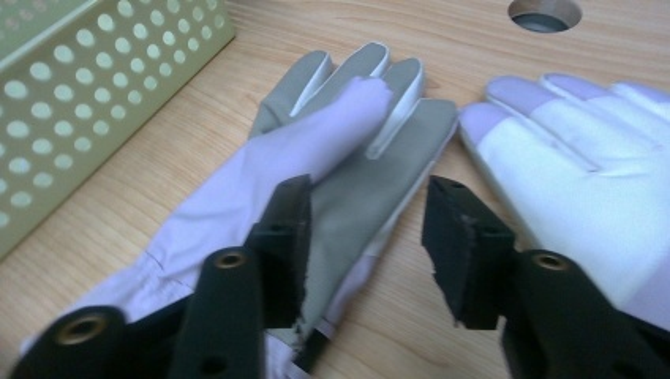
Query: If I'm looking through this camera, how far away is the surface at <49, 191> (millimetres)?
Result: about 210 millimetres
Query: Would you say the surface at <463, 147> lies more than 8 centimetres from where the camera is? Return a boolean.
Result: true
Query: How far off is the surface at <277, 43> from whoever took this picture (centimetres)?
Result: about 28.0 centimetres
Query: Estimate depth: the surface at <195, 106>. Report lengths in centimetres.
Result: about 25.3 centimetres
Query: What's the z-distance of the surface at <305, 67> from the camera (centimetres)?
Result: about 22.9 centimetres
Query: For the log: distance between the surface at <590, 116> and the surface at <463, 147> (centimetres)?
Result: about 6.2 centimetres
